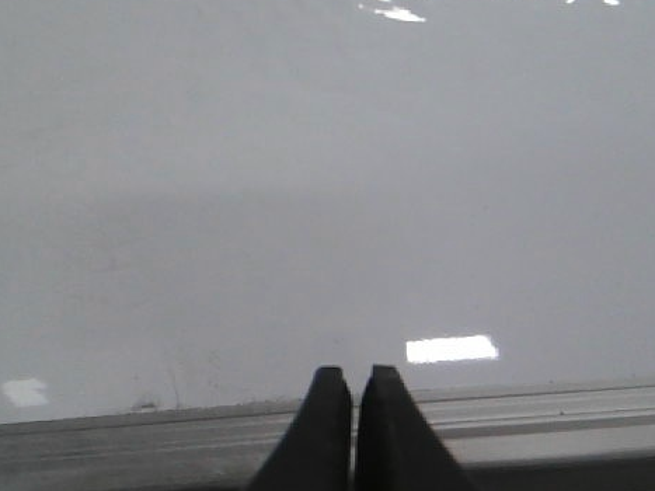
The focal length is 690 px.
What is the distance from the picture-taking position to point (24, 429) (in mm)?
182

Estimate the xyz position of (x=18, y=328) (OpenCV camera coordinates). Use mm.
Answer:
(-82, 22, 190)

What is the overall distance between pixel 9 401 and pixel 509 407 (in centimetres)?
13.0

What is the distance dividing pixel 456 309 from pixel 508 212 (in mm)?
29

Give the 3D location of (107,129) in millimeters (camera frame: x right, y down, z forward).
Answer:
(-60, -31, 190)

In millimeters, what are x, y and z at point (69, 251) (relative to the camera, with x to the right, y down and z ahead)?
(-69, 2, 190)

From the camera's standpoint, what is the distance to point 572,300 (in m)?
0.178

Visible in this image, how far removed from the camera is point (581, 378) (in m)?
0.176

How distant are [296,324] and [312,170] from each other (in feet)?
0.135

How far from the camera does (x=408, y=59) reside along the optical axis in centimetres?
18.5

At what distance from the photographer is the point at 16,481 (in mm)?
177

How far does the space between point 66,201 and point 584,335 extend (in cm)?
14.1

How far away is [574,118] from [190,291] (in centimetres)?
11.2

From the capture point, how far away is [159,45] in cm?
19.0

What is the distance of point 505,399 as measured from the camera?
0.578ft

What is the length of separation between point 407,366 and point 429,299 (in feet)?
0.060

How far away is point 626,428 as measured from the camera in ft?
0.559

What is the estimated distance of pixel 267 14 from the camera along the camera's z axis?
0.617 ft
